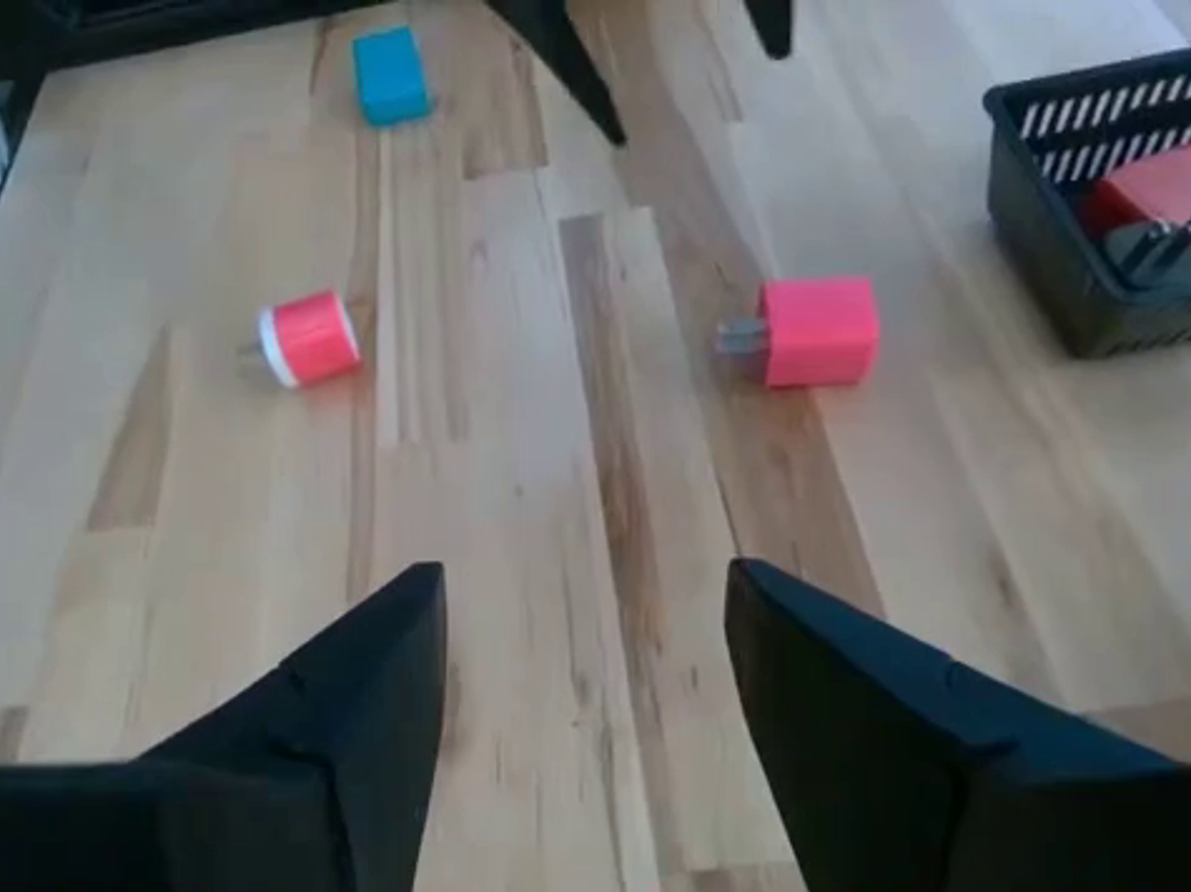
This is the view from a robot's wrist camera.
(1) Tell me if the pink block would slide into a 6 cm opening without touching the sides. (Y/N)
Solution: Y
